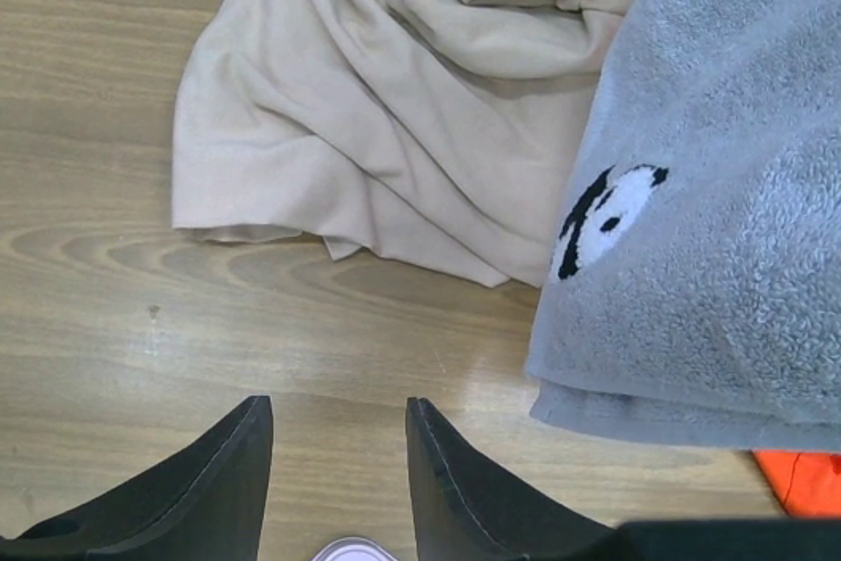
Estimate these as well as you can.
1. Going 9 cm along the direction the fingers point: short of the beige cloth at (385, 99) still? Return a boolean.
True
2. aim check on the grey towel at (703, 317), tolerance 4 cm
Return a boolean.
False
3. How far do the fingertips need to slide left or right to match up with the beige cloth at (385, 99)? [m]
0.018 m right, approximately.
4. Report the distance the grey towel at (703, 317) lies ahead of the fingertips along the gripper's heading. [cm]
0.6 cm or so.
